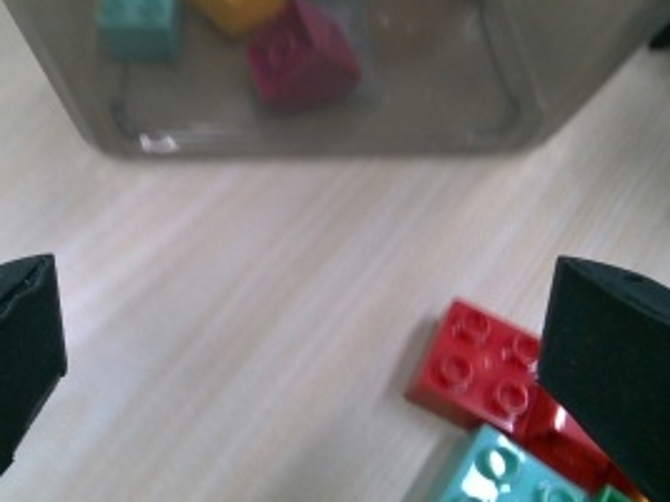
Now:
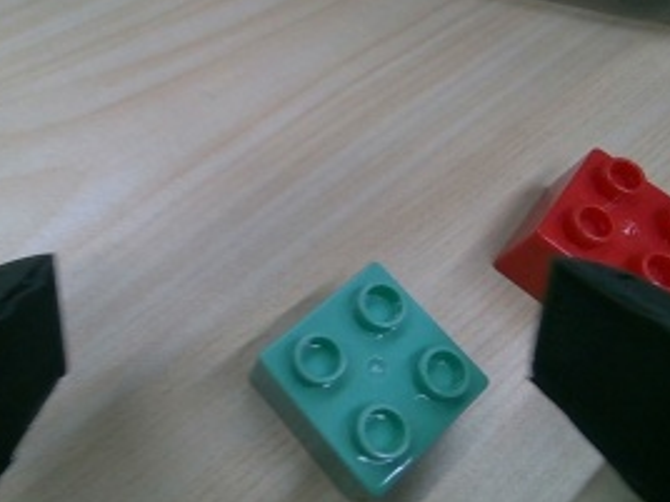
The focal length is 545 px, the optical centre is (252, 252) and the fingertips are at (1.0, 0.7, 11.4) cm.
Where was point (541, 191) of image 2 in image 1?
[431, 324]
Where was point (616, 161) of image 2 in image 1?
[469, 304]
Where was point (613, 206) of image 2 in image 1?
[472, 346]
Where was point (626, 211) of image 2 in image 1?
[481, 349]
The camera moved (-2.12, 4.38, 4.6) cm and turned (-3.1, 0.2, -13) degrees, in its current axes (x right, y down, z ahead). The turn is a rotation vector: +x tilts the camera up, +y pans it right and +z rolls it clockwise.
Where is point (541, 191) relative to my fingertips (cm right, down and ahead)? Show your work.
Match in image 1: (431, 324)
Lens distortion: small
Without the rotation = (431, 324) rotated by (3.1, -0.2, 13) degrees = (410, 332)
Parallax in y = 332 − 191 = 141 px
Pixels from centre = 332 − 252 = 80 px
Depth = (focal length × move down − pixels from centre × move ahead) ÷ parallax = (545 × 4.38 − 80 × 4.6) ÷ 141 = (2387.1 − 368) ÷ 141 = 2019.1 ÷ 141 = 14.3 cm
Right of the camera = (x − centre x) × depth ÷ focal length = (541 − 252) × 14.3 ÷ 545 = 7.6 cm
Down from the camera = (y − centre y) × depth ÷ focal length = (191 − 252) × 14.3 ÷ 545 = -1.6 cm
Offset = (right, down, depth) − fingertips = (7.6, -1.6, 14.3) − (1.0, 0.7, 11.4) = (6.6, -2.3, 2.9) cm
Is that point where the fingertips would close? no
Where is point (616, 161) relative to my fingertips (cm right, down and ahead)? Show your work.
Match in image 1: (469, 304)
Lens distortion: small
Without the rotation = (469, 304) rotated by (3.1, -0.2, 13) degrees = (452, 321)
Parallax in x = 452 − 616 = -164 px
Pixels from centre = 452 − 252 = 200 px
Depth = (focal length × move right − pixels from centre × move ahead) ÷ parallax = (545 × (-2.12) − 200 × 4.6) ÷ (-164) = (-1155.4 − 920) ÷ (-164) = -2075.4 ÷ (-164) = 12.7 cm
Right of the camera = (x − centre x) × depth ÷ focal length = (616 − 252) × 12.7 ÷ 545 = 8.5 cm
Down from the camera = (y − centre y) × depth ÷ focal length = (161 − 252) × 12.7 ÷ 545 = -2.1 cm
Offset = (right, down, depth) − fingertips = (8.5, -2.1, 12.7) − (1.0, 0.7, 11.4) = (7.5, -2.8, 1.3) cm
Is that point where the fingertips would close? no
